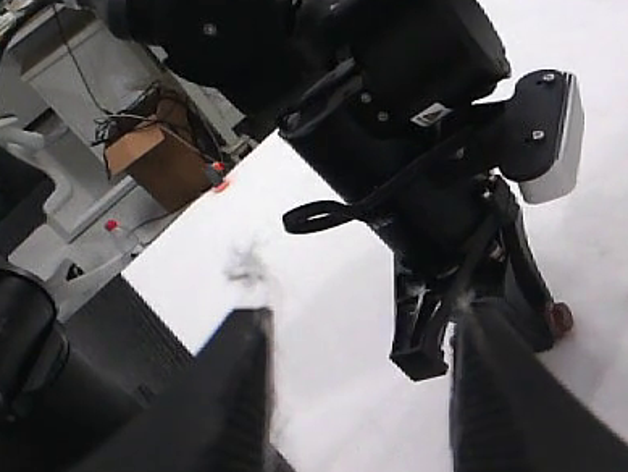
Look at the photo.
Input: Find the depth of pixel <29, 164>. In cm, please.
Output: It's about 232.6cm away.
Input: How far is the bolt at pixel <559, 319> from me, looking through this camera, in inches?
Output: That's 16.6in.
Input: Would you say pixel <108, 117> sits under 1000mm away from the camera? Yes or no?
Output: No
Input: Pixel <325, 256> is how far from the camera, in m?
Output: Its depth is about 0.613m.
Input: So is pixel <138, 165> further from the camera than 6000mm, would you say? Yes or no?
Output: No
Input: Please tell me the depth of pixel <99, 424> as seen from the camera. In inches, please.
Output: Pixel <99, 424> sits about 20.8in away.
